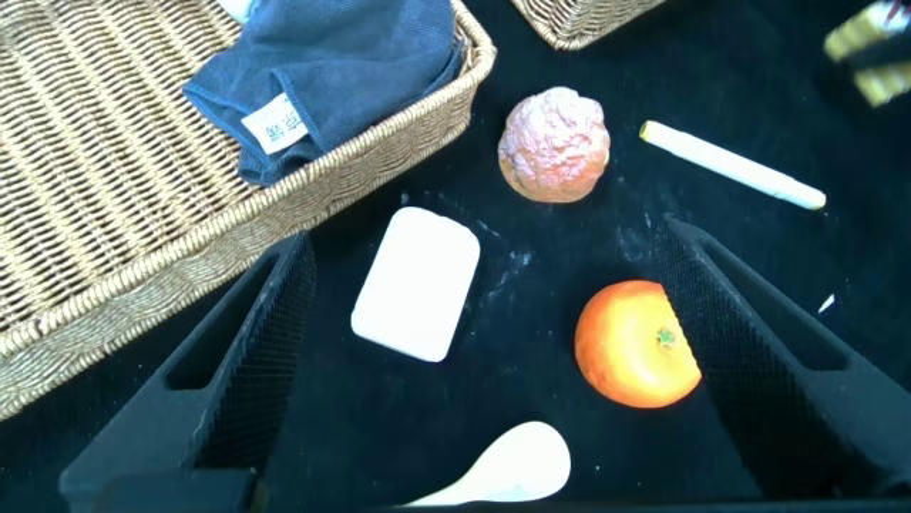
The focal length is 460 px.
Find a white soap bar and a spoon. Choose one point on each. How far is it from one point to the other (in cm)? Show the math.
White soap bar: pixel (409, 304), depth: about 26.8 cm
Spoon: pixel (520, 470), depth: about 26.2 cm
Offset in the image plane: about 11.4 cm
Depth offset = 26.8 - 26.2 = 0.6 cm
Straight-line distance = sqrt(offset in the image plane^2 + depth offset^2) = sqrt(11.4^2 + 0.6^2) = 11.4 cm
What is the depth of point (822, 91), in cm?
40.5
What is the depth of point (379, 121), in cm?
26.5
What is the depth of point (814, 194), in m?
0.35
